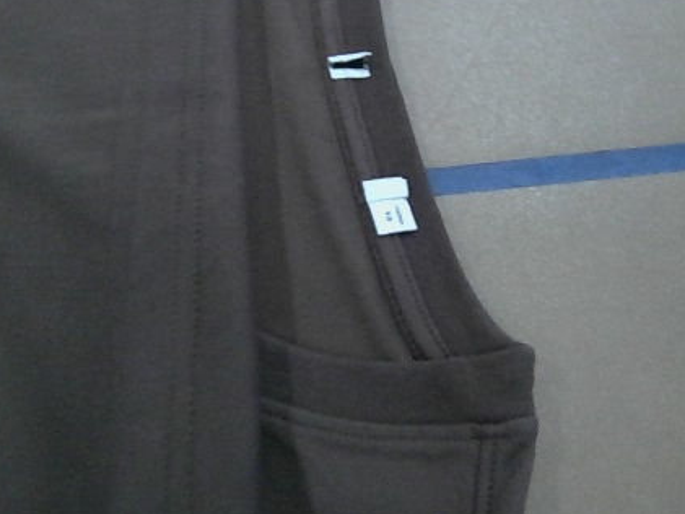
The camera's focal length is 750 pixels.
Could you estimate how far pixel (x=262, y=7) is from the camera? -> 26.1 centimetres.
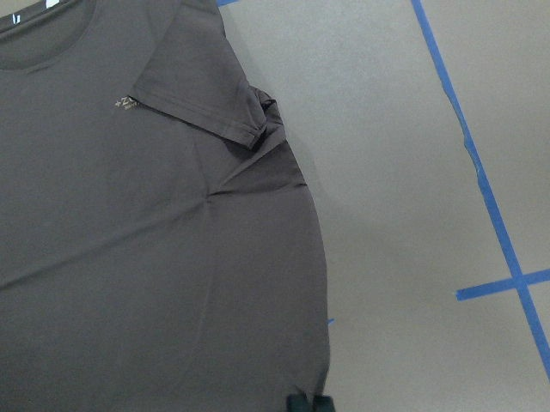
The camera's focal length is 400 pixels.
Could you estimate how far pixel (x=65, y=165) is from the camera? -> 46.4 centimetres.
